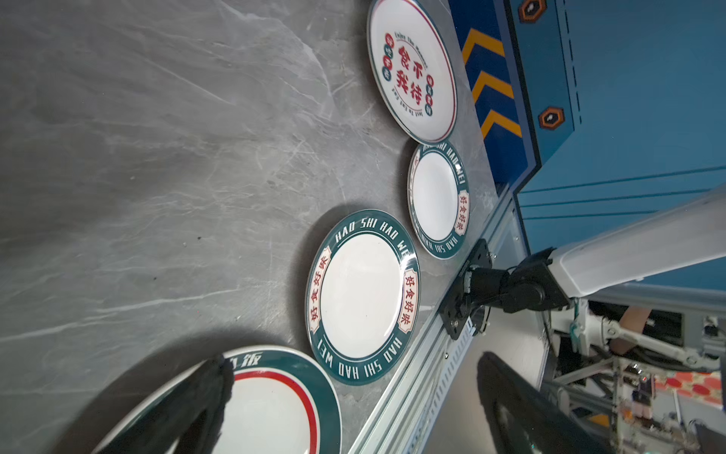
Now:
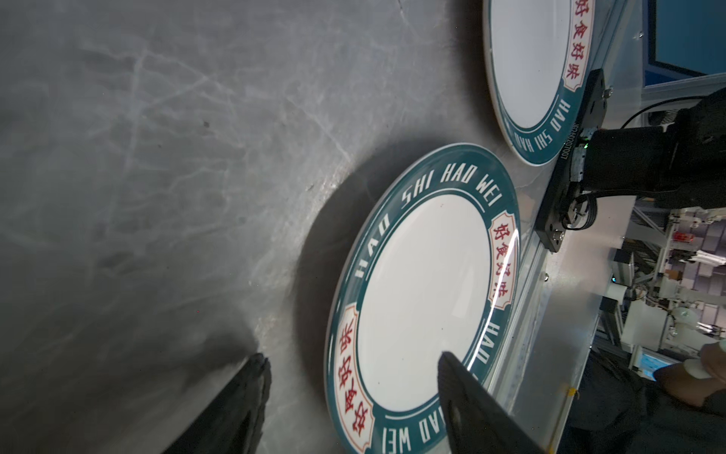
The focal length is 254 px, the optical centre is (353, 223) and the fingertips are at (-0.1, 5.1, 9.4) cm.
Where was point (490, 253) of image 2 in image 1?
[402, 291]
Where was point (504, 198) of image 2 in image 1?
[411, 260]
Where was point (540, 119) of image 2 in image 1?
[440, 239]
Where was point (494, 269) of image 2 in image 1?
[403, 304]
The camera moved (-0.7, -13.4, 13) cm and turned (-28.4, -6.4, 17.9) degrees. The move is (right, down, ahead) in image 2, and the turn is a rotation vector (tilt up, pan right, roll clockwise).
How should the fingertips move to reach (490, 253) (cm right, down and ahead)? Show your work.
In image 1: (402, 291)
Lens distortion: small
Corrected for the turn = (402, 291) rotated by (28.4, 6.4, -17.9) degrees = (432, 140)
Disparity in y = 140 - 253 = -113 px
Pixels from centre = 140 - 223 = -83 px
Depth = (focal length * move down - pixels from centre * move ahead) / disparity = (254 * (-13.4) - (-83) * 13) / (-113) = (-3403.6 - (-1079)) / (-113) = -2324.6 / (-113) = 20.6 cm
Right of the camera = (x - centre x) * depth / focal length = (490 - 353) * 20.6 / 254 = 11.1 cm
Down from the camera = (y - centre y) * depth / focal length = (253 - 223) * 20.6 / 254 = 2.4 cm
Offset = (right, down, depth) - fingertips = (11.1, 2.4, 20.6) - (-0.1, 5.1, 9.4) = (11.2, -2.7, 11.2) cm
Is that point where the fingertips would close? no
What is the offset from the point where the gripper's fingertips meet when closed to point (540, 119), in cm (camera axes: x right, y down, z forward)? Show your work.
In image 1: (440, 239)
Lens distortion: small
Corrected for the turn = (440, 239) rotated by (28.4, 6.4, -17.9) degrees = (466, 65)
Disparity in x = 466 - 540 = -74 px
Pixels from centre = 466 - 353 = 113 px
Depth = (focal length * move right - pixels from centre * move ahead) / disparity = (254 * (-0.7) - 113 * 13) / (-74) = (-177.8 - 1469) / (-74) = -1646.8 / (-74) = 22.3 cm
Right of the camera ≈ 16.4 cm
Down from the camera ≈ -8.5 cm
Offset = (right, down, depth) - fingertips = (16.4, -8.5, 22.3) - (-0.1, 5.1, 9.4) = (16.5, -13.6, 12.9) cm
Is that point where the fingertips would close? no
